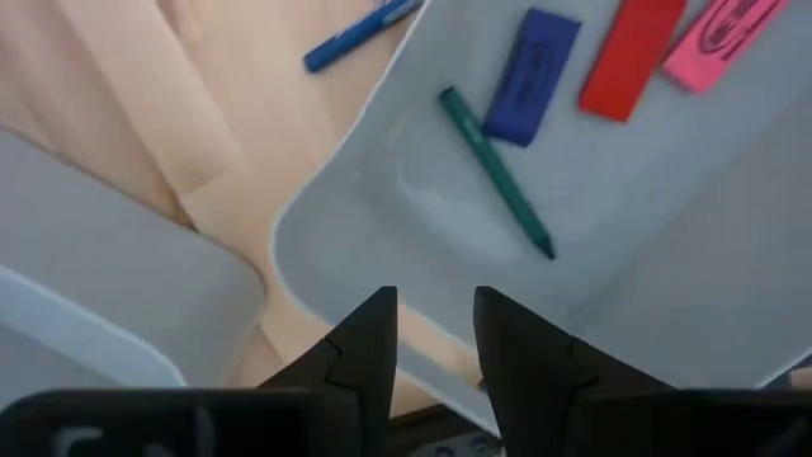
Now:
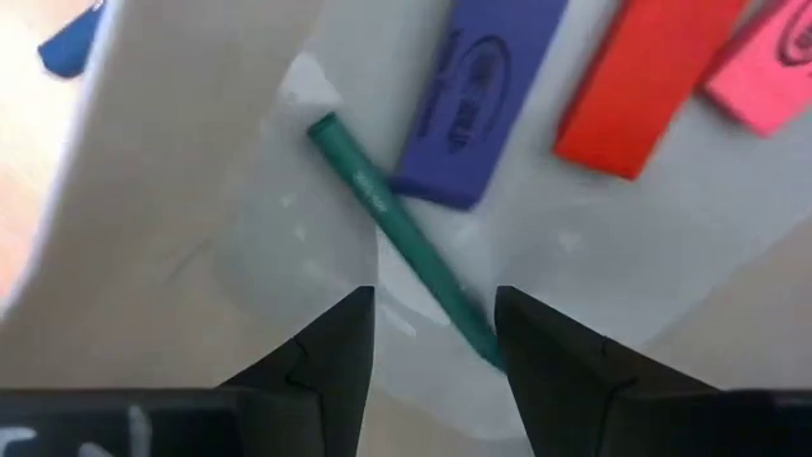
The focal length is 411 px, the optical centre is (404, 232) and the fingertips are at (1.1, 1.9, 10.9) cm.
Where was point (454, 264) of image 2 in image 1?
[518, 179]
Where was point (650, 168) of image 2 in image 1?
[634, 115]
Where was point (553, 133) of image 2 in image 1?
[577, 94]
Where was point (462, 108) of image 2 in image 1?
[525, 83]
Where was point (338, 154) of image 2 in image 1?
[454, 109]
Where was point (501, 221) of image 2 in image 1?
[552, 150]
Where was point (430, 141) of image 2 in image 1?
[506, 102]
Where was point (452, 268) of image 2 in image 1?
[517, 182]
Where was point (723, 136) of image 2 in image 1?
[676, 97]
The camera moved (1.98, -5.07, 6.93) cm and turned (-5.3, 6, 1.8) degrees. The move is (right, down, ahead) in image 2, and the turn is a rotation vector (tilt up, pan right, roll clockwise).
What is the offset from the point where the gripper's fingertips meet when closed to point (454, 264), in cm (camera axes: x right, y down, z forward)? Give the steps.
Match in image 1: (518, 179)
Lens distortion: small
With the camera's turn undone = (518, 179) rotated by (5.3, -6, -1.8) degrees = (472, 139)
Parallax in y = 139 − 264 = -125 px
Pixels from centre = 139 − 232 = -93 px
Depth = (focal length × move down − pixels from centre × move ahead) ÷ parallax = (411 × (-5.07) − (-93) × 6.93) ÷ (-125) = (-2083.77 − (-644.49)) ÷ (-125) = -1439.28 ÷ (-125) = 11.5 cm
Right of the camera = (x − centre x) × depth ÷ focal length = (454 − 404) × 11.5 ÷ 411 = 1.4 cm
Down from the camera = (y − centre y) × depth ÷ focal length = (264 − 232) × 11.5 ÷ 411 = 0.9 cm
From the fingertips = (right, down, depth) − fingertips = (1.4, 0.9, 11.5) − (1.1, 1.9, 10.9) = (0.3, -1.0, 0.6) cm
Between the fingers? maybe
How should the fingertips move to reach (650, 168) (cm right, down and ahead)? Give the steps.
Match in image 1: (634, 115)
Lens distortion: small
With the camera's turn undone = (634, 115) rotated by (5.3, -6, -1.8) degrees = (582, 73)
Parallax in y = 73 − 168 = -95 px
Pixels from centre = 73 − 232 = -159 px
Depth = (focal length × move down − pixels from centre × move ahead) ÷ parallax = (411 × (-5.07) − (-159) × 6.93) ÷ (-95) = (-2083.77 − (-1101.87)) ÷ (-95) = -981.9 ÷ (-95) = 10.3 cm
Right of the camera = (x − centre x) × depth ÷ focal length = (650 − 404) × 10.3 ÷ 411 = 6.2 cm
Down from the camera = (y − centre y) × depth ÷ focal length = (168 − 232) × 10.3 ÷ 411 = -1.6 cm
From the fingertips = (right, down, depth) − fingertips = (6.2, -1.6, 10.3) − (1.1, 1.9, 10.9) = (5.1, -3.5, -0.6) cm
Between the fingers? no
